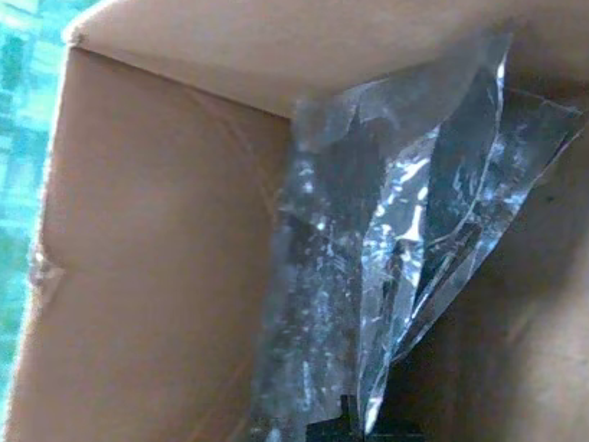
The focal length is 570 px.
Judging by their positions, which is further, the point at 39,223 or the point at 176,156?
the point at 176,156

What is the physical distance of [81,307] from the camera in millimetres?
268

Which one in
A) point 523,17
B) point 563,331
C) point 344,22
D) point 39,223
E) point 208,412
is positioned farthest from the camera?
point 208,412

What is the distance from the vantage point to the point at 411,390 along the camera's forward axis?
282mm

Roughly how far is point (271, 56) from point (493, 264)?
13.8 centimetres

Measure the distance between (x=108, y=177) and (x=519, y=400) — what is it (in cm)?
21.1

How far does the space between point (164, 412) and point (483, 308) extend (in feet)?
0.558

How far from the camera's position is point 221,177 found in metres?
0.314

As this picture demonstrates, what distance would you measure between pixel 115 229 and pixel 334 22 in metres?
0.145

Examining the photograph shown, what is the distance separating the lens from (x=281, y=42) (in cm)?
23.1

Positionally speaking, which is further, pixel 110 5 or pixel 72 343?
pixel 72 343

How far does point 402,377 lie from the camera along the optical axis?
0.947 ft

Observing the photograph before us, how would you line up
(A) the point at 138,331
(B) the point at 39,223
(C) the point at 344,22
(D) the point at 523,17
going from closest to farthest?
(D) the point at 523,17, (C) the point at 344,22, (B) the point at 39,223, (A) the point at 138,331

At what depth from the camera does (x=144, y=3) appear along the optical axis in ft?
0.702

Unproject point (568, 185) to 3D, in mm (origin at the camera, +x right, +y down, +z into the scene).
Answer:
(117, -15, 232)

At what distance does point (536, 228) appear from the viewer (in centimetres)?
24.1

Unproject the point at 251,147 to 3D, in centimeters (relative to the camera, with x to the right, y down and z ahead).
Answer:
(-2.4, -4.2, 32.7)

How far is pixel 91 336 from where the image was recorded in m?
0.272

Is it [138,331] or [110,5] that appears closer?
[110,5]

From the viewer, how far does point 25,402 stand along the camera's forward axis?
254mm

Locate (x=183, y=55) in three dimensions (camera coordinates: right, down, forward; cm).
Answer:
(-5.0, -7.6, 26.1)

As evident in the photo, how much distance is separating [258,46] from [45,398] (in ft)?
0.592

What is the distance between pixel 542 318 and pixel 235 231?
0.168 m
